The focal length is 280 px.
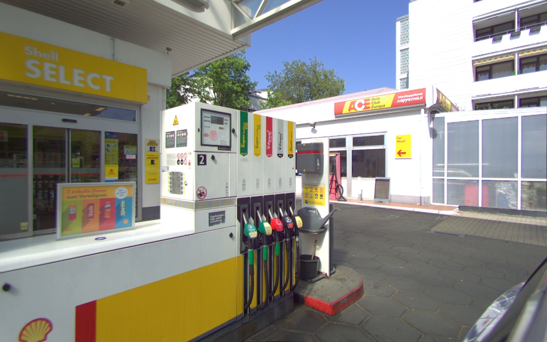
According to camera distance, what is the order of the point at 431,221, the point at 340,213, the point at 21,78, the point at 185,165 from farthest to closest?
the point at 340,213 → the point at 431,221 → the point at 21,78 → the point at 185,165

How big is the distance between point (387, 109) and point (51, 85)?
10874 millimetres

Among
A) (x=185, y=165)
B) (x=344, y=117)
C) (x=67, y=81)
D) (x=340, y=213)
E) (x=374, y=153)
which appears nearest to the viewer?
(x=185, y=165)

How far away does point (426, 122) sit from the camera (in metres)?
10.7

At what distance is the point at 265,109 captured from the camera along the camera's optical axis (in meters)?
19.6

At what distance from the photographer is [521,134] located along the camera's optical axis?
30.3ft

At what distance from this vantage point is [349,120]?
12824 mm

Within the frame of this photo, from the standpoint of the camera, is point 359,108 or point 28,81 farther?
point 359,108

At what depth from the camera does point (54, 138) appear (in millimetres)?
9069

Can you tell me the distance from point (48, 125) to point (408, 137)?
37.0 ft

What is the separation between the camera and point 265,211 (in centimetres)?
971

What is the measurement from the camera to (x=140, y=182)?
2031mm

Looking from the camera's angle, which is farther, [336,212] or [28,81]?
[336,212]

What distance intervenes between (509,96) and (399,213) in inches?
660

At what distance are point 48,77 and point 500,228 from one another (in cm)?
1073

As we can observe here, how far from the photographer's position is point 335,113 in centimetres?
1298

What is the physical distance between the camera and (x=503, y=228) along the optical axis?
280 inches

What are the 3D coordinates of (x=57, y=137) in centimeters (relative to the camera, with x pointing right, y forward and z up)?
(-687, 914, 93)

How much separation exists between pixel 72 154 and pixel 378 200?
10.4 meters

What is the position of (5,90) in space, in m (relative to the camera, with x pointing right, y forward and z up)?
(-4.90, 5.24, 1.38)

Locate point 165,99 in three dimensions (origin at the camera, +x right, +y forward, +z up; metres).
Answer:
(-2.81, 7.63, 1.78)

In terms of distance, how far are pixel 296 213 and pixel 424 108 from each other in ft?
20.5

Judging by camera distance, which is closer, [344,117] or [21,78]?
[21,78]
